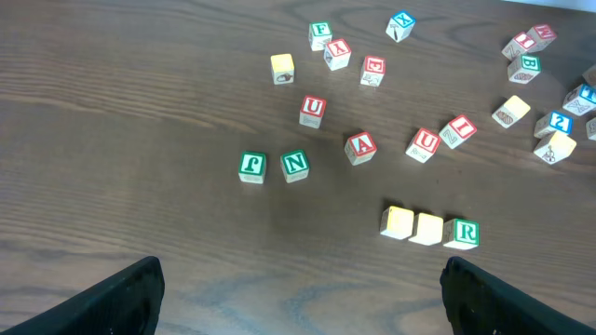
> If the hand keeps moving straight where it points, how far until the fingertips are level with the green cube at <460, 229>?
around 21.9 centimeters
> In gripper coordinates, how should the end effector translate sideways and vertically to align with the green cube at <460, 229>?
19.1 centimeters right, then 15.1 centimeters down
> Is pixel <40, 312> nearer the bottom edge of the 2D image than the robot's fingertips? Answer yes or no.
yes
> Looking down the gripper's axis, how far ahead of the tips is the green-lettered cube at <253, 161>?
around 27.1 centimeters
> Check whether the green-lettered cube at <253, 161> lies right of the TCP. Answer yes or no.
no
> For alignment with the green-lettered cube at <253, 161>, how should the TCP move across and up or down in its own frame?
5.7 centimeters left, then 8.7 centimeters down
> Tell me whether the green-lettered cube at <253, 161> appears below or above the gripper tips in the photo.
above
